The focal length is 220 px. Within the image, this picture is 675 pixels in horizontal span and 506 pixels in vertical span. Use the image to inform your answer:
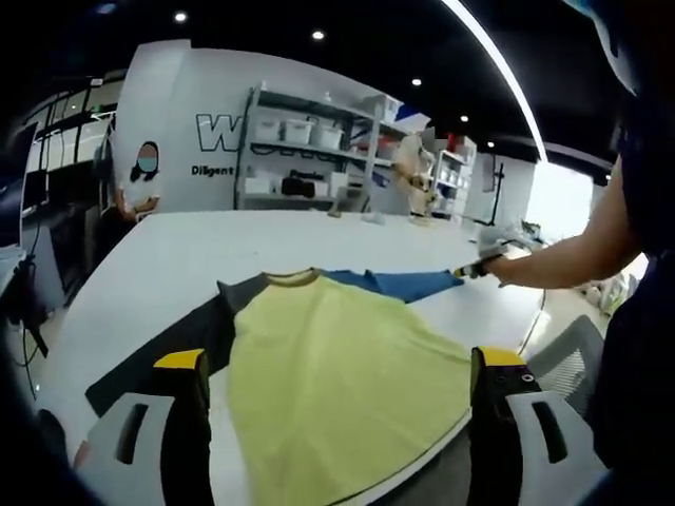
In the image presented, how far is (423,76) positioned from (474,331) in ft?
13.033

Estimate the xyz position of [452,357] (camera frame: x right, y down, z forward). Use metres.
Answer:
(0.177, 0.169, 0.300)

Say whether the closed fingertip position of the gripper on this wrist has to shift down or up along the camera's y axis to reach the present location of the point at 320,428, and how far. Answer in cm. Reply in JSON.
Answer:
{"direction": "down", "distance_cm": 13.2}

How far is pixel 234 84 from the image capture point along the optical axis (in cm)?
186.7

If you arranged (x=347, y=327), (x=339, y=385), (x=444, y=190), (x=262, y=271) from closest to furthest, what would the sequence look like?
(x=339, y=385) < (x=347, y=327) < (x=262, y=271) < (x=444, y=190)

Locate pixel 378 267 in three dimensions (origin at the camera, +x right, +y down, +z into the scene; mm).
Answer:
(100, 41, 628)

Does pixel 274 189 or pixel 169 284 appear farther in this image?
pixel 274 189

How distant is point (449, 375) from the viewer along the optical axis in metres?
0.265

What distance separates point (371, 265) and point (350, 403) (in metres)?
0.452

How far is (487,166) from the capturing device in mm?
1768

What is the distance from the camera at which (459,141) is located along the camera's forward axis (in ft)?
14.014

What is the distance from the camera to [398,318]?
391 mm

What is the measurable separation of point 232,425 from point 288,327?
0.588 feet

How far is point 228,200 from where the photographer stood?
94.86 inches

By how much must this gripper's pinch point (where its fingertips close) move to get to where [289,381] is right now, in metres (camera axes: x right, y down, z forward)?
(-0.061, 0.104, 0.108)

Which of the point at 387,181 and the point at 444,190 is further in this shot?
the point at 444,190

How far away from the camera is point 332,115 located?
257.0cm

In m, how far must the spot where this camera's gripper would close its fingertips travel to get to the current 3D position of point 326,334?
0.207

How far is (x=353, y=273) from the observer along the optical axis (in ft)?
1.799

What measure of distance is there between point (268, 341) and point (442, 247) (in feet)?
3.002

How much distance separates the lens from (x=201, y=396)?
65mm

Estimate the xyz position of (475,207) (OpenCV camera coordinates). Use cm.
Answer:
(307.4, -106.1, 447.6)

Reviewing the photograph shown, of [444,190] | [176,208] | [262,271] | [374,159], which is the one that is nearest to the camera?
[262,271]

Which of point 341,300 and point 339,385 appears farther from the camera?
point 341,300

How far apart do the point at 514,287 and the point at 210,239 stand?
1050 millimetres

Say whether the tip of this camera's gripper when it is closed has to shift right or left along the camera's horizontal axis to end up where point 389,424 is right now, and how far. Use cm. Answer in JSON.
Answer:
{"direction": "right", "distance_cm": 5.5}

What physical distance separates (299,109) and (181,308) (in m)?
2.833
